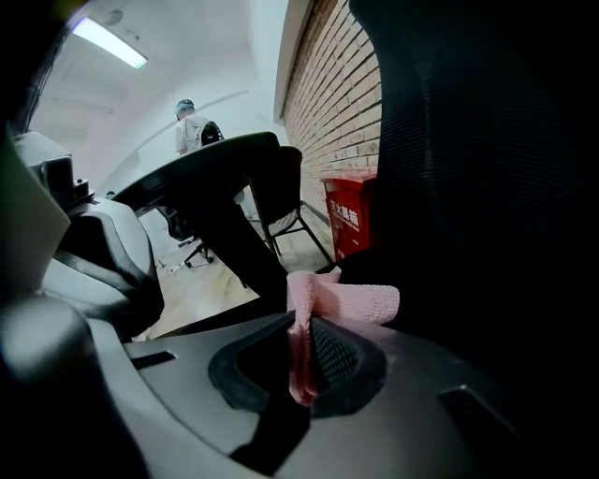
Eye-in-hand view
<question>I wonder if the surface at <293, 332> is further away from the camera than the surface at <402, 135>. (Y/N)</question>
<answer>N</answer>
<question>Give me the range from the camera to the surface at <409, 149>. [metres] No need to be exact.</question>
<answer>0.12 meters</answer>
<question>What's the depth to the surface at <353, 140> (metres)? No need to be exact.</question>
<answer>0.57 meters</answer>
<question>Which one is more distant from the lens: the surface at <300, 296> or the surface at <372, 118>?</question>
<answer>the surface at <372, 118></answer>
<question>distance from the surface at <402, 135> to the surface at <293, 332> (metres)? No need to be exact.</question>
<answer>0.22 meters</answer>
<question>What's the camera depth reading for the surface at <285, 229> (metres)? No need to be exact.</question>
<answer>0.65 meters</answer>
